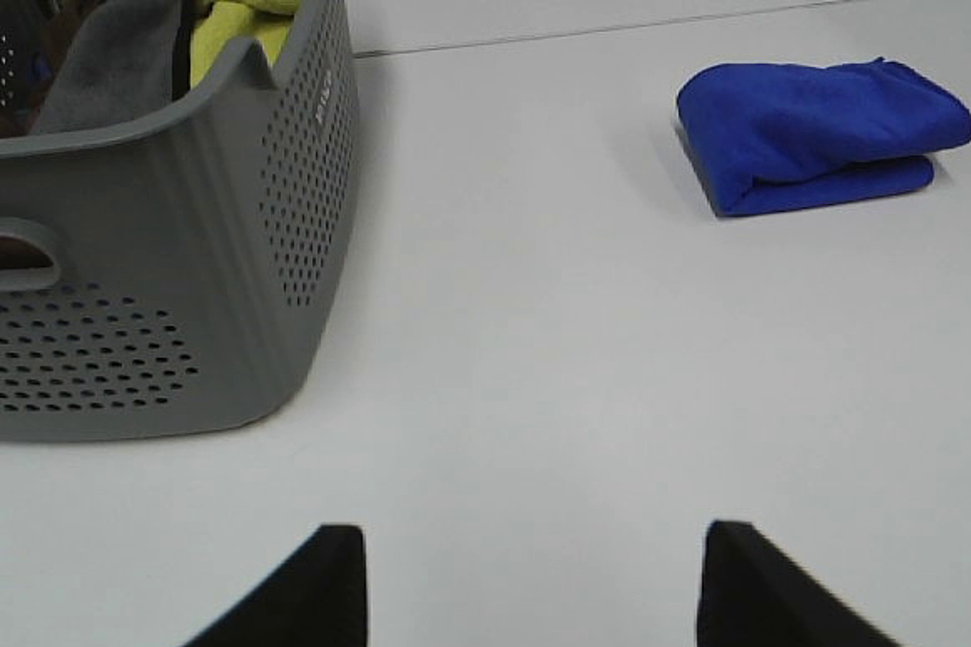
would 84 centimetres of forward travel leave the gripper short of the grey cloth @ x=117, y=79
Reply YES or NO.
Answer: NO.
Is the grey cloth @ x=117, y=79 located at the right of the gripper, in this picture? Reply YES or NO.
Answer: NO.
